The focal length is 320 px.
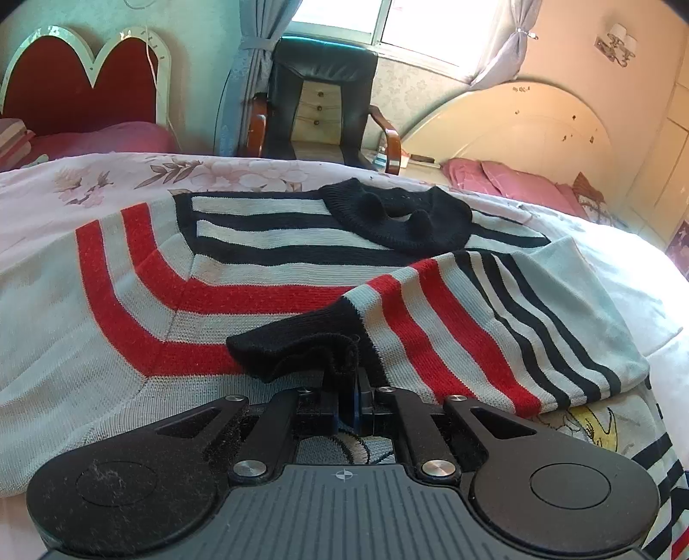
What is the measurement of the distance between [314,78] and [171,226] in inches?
48.83

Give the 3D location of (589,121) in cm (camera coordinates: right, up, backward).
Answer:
(158.0, 114.1, -138.9)

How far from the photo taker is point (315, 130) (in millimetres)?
1236

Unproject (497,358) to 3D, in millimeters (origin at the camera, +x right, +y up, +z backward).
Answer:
(89, -35, -172)

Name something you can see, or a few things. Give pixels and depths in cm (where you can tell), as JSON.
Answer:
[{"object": "cream rounded headboard", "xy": [517, 125], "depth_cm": 141.9}, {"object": "red heart-shaped headboard", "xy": [82, 86]}, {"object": "knitted sweater", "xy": [259, 267], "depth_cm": 19.5}, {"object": "black armchair", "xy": [319, 99], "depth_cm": 115.9}]

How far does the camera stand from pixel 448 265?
21.3 centimetres

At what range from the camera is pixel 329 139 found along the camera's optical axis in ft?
4.19

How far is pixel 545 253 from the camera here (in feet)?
0.95

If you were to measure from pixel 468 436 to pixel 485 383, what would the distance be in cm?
9.8

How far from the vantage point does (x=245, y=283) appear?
0.601ft

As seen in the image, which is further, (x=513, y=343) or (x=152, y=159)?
(x=152, y=159)

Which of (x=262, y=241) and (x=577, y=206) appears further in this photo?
(x=577, y=206)

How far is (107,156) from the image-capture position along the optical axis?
253 millimetres

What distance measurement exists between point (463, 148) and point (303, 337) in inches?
68.31

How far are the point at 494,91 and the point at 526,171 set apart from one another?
58.2cm

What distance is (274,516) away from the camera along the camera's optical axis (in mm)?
48

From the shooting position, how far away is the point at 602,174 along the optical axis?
169.3 centimetres
